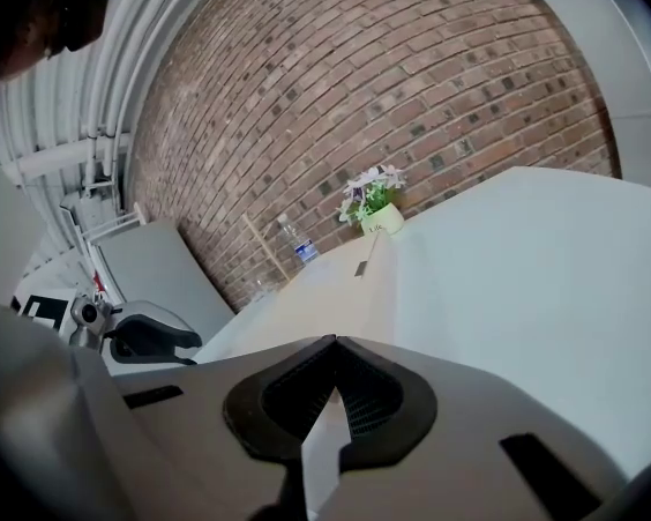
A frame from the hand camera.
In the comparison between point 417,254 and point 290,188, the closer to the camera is point 417,254.
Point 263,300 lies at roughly 73.5 centimeters from the camera.
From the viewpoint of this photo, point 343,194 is 57.4 centimeters away.
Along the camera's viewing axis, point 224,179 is 72.6 centimeters out.
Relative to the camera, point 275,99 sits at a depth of 48.6 centimeters.
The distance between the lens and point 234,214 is 79.6 centimeters.
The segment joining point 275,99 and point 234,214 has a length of 54.0 centimeters.
